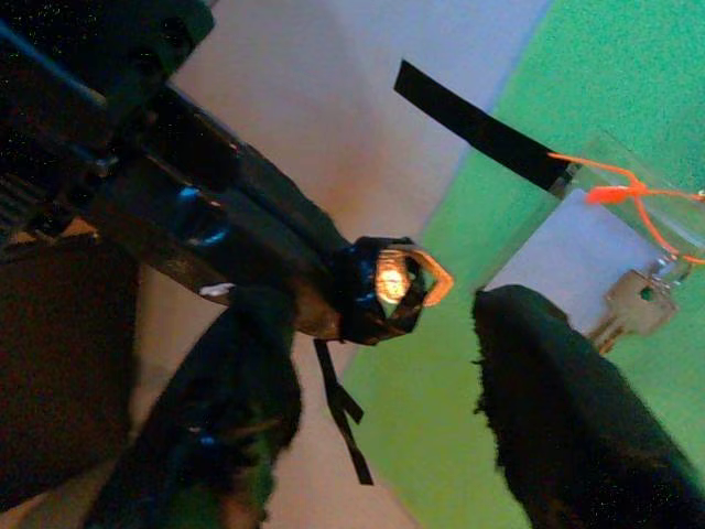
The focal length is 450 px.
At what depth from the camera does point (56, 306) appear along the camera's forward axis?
1.694 feet

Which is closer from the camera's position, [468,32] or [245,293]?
[245,293]

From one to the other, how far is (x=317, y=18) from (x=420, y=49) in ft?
0.30

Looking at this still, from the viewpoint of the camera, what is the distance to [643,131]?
0.637 feet

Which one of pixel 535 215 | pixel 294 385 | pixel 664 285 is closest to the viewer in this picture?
pixel 294 385

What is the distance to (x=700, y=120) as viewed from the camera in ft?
0.59

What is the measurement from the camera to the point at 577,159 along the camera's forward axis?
0.21m

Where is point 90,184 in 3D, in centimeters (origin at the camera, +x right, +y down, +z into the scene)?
(-5.4, -1.5, 9.2)

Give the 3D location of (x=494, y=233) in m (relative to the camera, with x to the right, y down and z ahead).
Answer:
(0.081, -0.014, 0.252)

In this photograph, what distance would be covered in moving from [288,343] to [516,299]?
0.146ft

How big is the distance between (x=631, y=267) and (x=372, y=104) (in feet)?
0.59

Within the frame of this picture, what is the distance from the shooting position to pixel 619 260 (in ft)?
0.66

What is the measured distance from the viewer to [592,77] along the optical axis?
0.669 ft

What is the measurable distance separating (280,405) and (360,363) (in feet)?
0.93

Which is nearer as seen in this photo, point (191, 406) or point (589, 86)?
point (191, 406)

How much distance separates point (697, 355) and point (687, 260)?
45 millimetres

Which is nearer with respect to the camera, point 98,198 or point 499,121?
point 98,198

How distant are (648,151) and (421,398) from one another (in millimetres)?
206

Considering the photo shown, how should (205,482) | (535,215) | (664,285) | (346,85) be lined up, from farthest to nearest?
(346,85) > (535,215) > (664,285) > (205,482)

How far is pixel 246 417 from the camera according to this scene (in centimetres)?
6.8

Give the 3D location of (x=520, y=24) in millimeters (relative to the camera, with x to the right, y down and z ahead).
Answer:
(85, -116, 221)

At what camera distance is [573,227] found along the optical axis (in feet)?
0.70

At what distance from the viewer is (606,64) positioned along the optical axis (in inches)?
7.85
